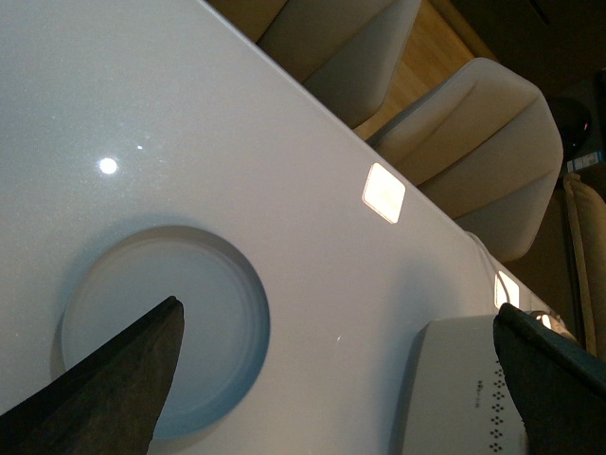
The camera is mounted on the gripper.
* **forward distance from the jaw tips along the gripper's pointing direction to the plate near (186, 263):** 25.7cm
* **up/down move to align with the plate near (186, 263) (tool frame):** 16.1cm down
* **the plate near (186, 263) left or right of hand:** left
